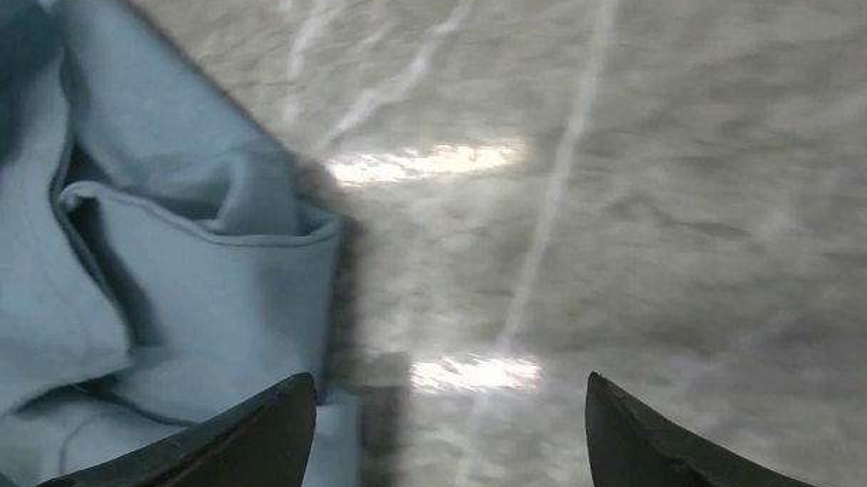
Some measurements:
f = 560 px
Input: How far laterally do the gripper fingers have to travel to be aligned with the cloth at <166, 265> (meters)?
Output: Left by 0.106 m.
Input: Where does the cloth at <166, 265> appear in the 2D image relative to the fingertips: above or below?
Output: Above.
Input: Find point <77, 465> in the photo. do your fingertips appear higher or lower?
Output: Higher.
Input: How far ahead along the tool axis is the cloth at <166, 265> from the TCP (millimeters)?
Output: Approx. 65 mm.
